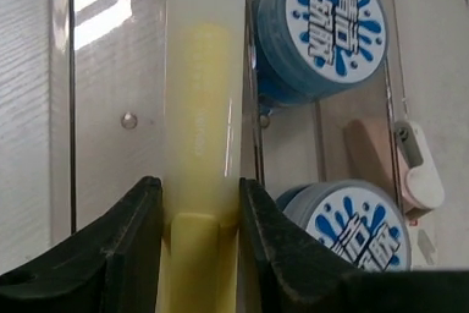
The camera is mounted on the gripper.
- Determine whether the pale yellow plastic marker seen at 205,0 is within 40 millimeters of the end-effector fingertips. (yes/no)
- No
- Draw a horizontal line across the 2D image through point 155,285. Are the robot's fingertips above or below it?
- Above
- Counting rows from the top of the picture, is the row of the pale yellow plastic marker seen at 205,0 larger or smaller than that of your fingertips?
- Smaller
